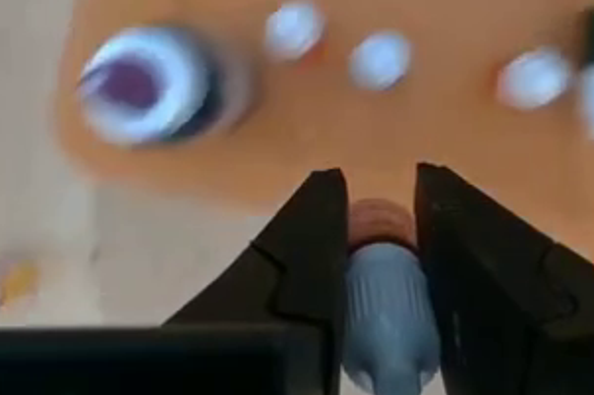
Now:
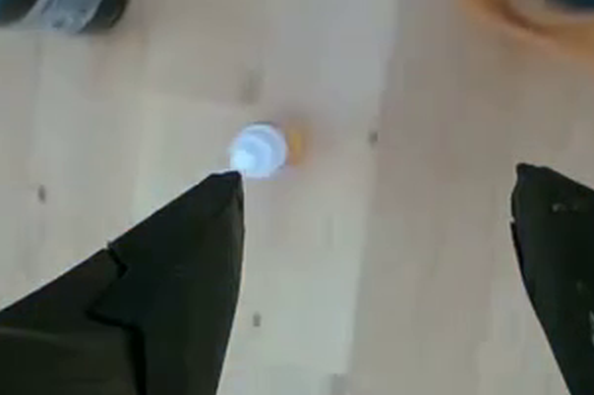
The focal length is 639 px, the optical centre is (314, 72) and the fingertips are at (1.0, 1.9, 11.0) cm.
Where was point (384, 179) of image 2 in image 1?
[109, 291]
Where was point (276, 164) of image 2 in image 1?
out of view
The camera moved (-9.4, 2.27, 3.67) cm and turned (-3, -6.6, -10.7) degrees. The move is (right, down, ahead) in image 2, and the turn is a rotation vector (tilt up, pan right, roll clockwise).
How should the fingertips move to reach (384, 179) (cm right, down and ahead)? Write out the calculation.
Same point in image 1: (109, 291)
Lens distortion: small
With the camera's turn undone = (109, 291) rotated by (3, 6.6, 10.7) degrees = (158, 215)
Shift in x = 158 − 384 = -226 px
Pixels from centre = 158 − 314 = -156 px
Depth = (focal length × move right − pixels from centre × move ahead) / shift = (639 × (-9.4) − (-156) × 3.67) / (-226) = (-6006.6 − (-572.52)) / (-226) = -5434.08 / (-226) = 24.0 cm
Right of the camera = (x − centre x) × depth / focal length = (384 − 314) × 24.0 / 639 = 2.6 cm
Down from the camera = (y − centre y) × depth / focal length = (179 − 72) × 24.0 / 639 = 4.0 cm
From the fingertips = (right, down, depth) − fingertips = (2.6, 4.0, 24.0) − (1.0, 1.9, 11.0) = (1.6, 2.1, 13.0) cm
Between the fingers? no
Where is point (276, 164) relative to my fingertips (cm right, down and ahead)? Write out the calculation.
Same point in image 1: out of view, so can't triangulate
Estimated depth ≈ 21.5 cm
Right of the camera = (x − centre x) × depth / focal length = (276 − 314) × 21.5 / 639 = -1.3 cm
Down from the camera = (y − centre y) × depth / focal length = (164 − 72) × 21.5 / 639 = 3.1 cm
From the fingertips = (right, down, depth) − fingertips = (-1.3, 3.1, 21.5) − (1.0, 1.9, 11.0) = (-2.3, 1.2, 10.5) cm
Between the fingers? no
